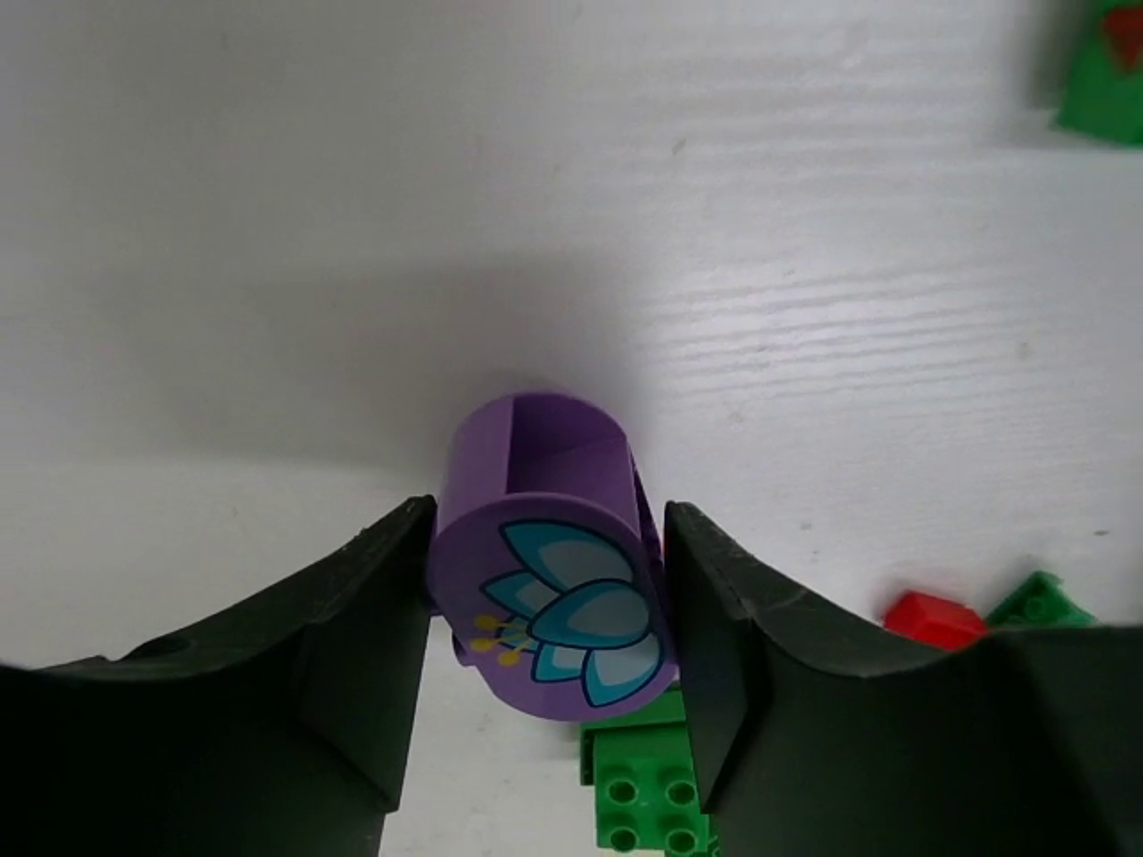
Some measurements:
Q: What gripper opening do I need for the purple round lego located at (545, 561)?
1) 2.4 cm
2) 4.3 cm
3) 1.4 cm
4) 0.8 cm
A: 2
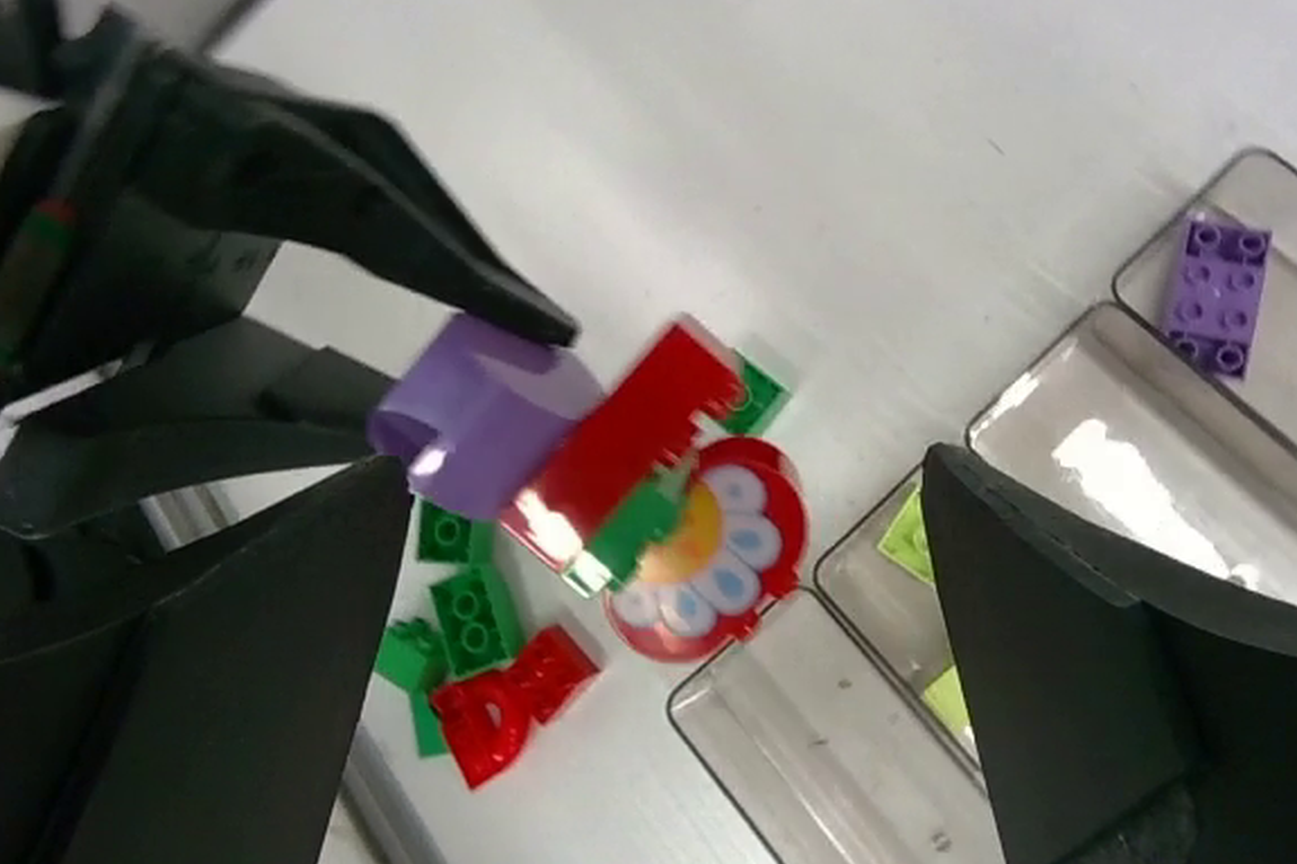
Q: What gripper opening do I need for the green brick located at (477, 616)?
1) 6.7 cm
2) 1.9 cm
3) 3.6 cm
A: 3
